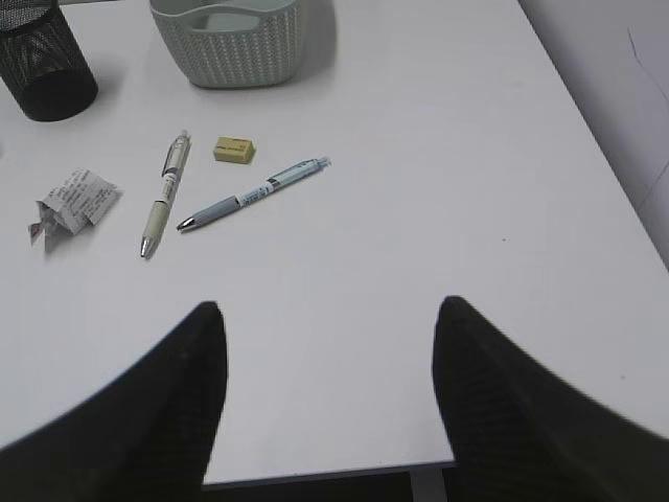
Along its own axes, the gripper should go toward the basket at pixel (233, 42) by 83 millimetres to the left and 35 millimetres up.
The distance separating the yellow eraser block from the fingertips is 367 millimetres.
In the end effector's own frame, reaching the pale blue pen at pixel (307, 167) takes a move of 15 millimetres to the left, 63 millimetres down and 335 millimetres forward.
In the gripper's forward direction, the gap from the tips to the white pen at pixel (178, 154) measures 360 millimetres.
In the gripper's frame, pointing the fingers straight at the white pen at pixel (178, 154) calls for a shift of 133 millimetres to the left and 57 millimetres down.
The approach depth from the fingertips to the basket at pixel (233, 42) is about 412 millimetres.
